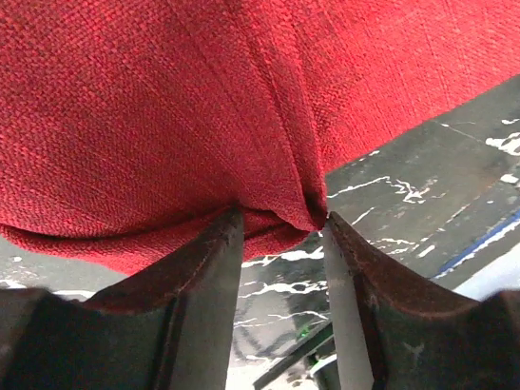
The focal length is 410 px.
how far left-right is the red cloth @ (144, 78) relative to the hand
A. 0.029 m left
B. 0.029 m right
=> A.
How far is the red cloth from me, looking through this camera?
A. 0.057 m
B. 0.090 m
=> B.
